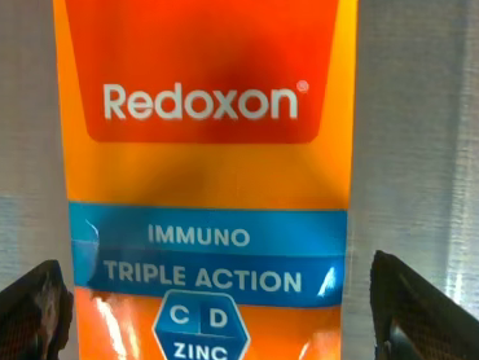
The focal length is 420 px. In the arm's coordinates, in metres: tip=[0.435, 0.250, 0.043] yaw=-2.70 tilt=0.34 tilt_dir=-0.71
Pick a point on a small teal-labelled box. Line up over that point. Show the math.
Small teal-labelled box: pixel (201, 336)
Spot straight below the gripper: (199, 280)
Gap right in the image ~ 0.000 m
Gap up in the image ~ -0.013 m
Image right, in the arm's axes = (cos(yaw), sin(yaw)) = (cos(-2.70), sin(-2.70)) = (-0.904, -0.427)
Image up, in the arm's axes = (-sin(yaw), cos(yaw)) = (0.427, -0.904)
Move = gap right * image right + gap up * image up = 0.000 * (-0.904, -0.427) + (-0.013) * (0.427, -0.904) = (-0.006, 0.012) m
Target = tip + move = (0.435, 0.250) + (-0.006, 0.012) = (0.429, 0.262) m
Length of the move = sqrt((-0.006)**2 + 0.012**2) = 0.013 m
Lined up before the move (within 0.02 m)? 0.013 < 0.02, so yes
